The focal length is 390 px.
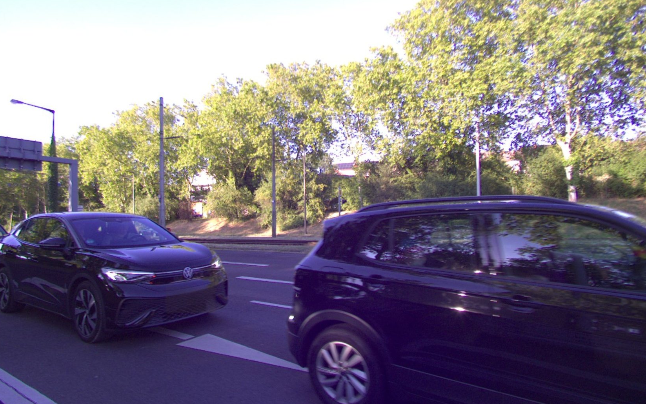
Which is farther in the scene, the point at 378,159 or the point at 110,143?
the point at 110,143

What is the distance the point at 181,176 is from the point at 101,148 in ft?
43.8

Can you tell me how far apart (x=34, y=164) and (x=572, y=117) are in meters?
43.7

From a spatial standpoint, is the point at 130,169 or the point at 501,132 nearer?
the point at 501,132

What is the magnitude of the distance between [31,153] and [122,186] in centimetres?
4760

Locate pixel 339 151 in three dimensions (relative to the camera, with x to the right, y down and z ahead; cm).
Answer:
(204, -618, 5050)

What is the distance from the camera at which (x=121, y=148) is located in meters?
61.5

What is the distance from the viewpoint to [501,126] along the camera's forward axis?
3604 centimetres

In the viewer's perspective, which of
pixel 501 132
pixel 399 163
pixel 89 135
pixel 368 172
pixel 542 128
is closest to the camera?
pixel 542 128

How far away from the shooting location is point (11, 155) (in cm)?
2501

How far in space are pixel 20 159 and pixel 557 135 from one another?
1648 inches

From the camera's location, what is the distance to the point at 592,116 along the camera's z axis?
39.6 metres

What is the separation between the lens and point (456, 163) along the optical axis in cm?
3960

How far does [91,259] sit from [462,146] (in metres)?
38.9

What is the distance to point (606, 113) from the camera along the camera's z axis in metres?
38.2

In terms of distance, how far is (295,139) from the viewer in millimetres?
47221

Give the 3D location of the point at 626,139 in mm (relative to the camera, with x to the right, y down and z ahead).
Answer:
(25973, -5218, 35153)

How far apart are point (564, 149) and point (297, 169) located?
97.9ft

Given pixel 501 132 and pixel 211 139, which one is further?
pixel 211 139

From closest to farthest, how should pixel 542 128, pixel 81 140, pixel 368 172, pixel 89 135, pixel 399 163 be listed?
pixel 542 128 < pixel 399 163 < pixel 368 172 < pixel 89 135 < pixel 81 140

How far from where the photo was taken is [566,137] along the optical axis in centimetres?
4004

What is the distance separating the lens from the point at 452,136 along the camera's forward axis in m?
36.3

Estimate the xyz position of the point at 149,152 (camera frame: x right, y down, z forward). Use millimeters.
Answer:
(-25862, -7185, 57176)
